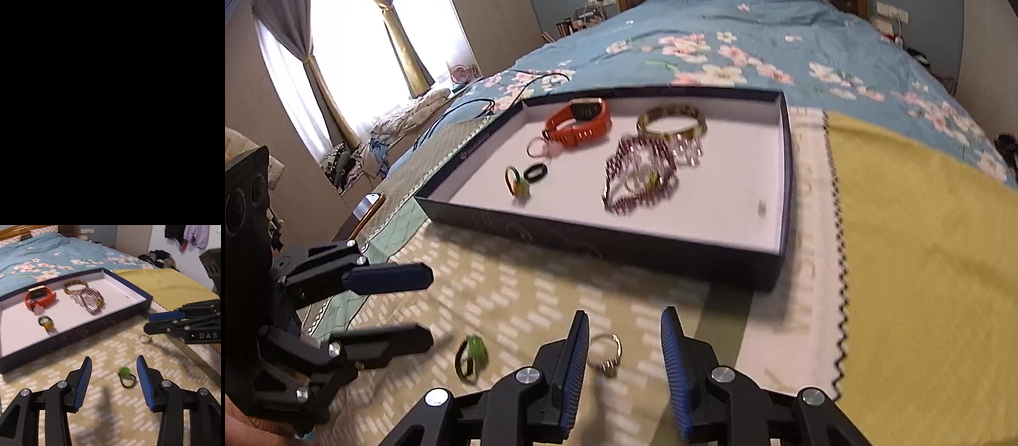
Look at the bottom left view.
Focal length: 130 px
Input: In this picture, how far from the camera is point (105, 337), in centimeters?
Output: 20.0
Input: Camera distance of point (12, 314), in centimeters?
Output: 21.3
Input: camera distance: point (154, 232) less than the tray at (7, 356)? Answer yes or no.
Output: no
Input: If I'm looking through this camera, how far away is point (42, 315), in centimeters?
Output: 22.0
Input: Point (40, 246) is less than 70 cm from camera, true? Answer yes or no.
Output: no
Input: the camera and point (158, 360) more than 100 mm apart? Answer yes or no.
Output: yes
